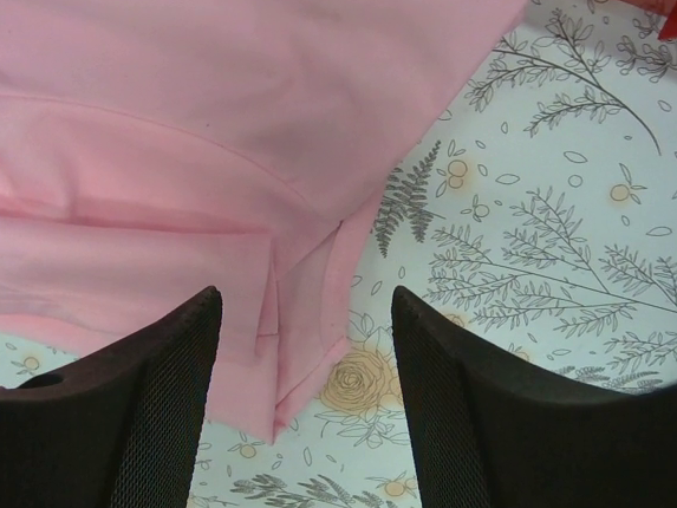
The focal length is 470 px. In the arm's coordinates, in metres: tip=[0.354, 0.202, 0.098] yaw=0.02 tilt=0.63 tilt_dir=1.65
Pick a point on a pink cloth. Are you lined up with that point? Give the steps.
Pink cloth: pixel (164, 123)
Spot straight below the gripper: (313, 235)
Gap right in the image: about -0.071 m
Gap up in the image: about 0.054 m
Image right, in the arm's axes = (cos(yaw), sin(yaw)) = (cos(0.02), sin(0.02)) = (1.000, 0.020)
Image up, in the arm's axes = (-sin(yaw), cos(yaw)) = (-0.020, 1.000)
Move = gap right * image right + gap up * image up = -0.071 * (1.000, 0.020) + 0.054 * (-0.020, 1.000) = (-0.072, 0.053) m
Goal = tip + move = (0.354, 0.202) + (-0.072, 0.053) = (0.282, 0.255) m
Length of the move = sqrt((-0.072)^2 + 0.053^2) = 0.089 m
Lined up (within 0.02 m)? 0.089 >= 0.02, so no
